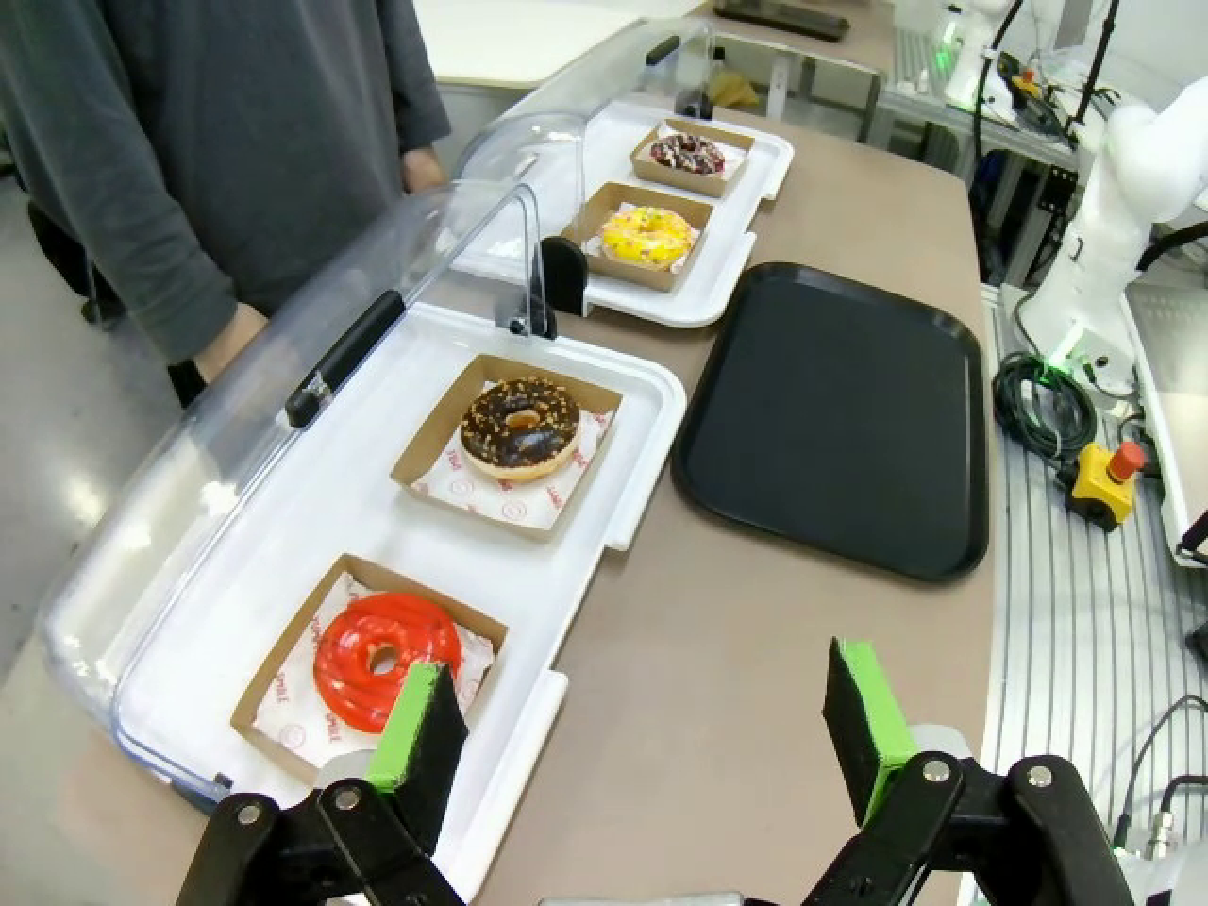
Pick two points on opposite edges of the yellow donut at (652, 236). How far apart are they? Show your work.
Physical span ≈ 9.5 cm
Edge pixels: (604, 225), (692, 247)
Apparent span = √((692 - 604)² + (247 - 225)²) = 91 px
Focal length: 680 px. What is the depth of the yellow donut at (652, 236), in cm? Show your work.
Depth = focal length × physical span / apparent span = 680 × 9.5 / 91 = 71.0 cm
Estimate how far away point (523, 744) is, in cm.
37.8
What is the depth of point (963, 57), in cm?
142.1
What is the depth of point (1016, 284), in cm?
185.3
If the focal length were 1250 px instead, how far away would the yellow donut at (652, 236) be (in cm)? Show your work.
Depth = focal length × physical span / apparent span = 1250 × 9.5 / 91 = 130.5 cm
